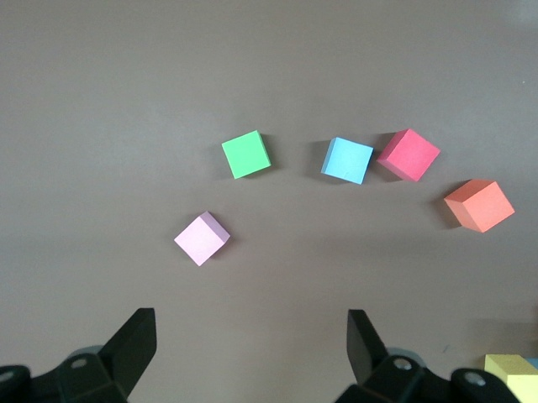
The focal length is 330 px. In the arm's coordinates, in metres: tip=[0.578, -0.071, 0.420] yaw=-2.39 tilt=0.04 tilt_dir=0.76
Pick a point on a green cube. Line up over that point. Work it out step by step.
Green cube: pixel (245, 151)
Spot straight below the gripper: (274, 218)
Offset right in the image ≈ -0.041 m
Offset up in the image ≈ 0.116 m
Image right, in the arm's axes = (cos(yaw), sin(yaw)) = (cos(-2.39), sin(-2.39)) = (-0.731, -0.683)
Image up, in the arm's axes = (-sin(yaw), cos(yaw)) = (0.683, -0.731)
Move = offset right × image right + offset up × image up = -0.041 × (-0.731, -0.683) + 0.116 × (0.683, -0.731) = (0.109, -0.057) m
Target = tip + move = (0.578, -0.071) + (0.109, -0.057) = (0.687, -0.128) m
Length of the move = √(0.109² + (-0.057)²) = 0.123 m
Lined up already (within 0.02 m)? 0.123 ≥ 0.02, so no
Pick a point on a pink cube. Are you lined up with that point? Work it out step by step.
Pink cube: pixel (408, 155)
Spot straight below the gripper: (274, 218)
Offset right in the image ≈ 0.213 m
Offset up in the image ≈ 0.105 m
Image right, in the arm's axes = (cos(yaw), sin(yaw)) = (cos(-2.39), sin(-2.39)) = (-0.731, -0.683)
Image up, in the arm's axes = (-sin(yaw), cos(yaw)) = (0.683, -0.731)
Move = offset right × image right + offset up × image up = 0.213 × (-0.731, -0.683) + 0.105 × (0.683, -0.731) = (-0.084, -0.222) m
Target = tip + move = (0.578, -0.071) + (-0.084, -0.222) = (0.494, -0.293) m
Length of the move = √((-0.084)² + (-0.222)²) = 0.237 m
Lined up (within 0.02 m)? 0.237 ≥ 0.02, so no
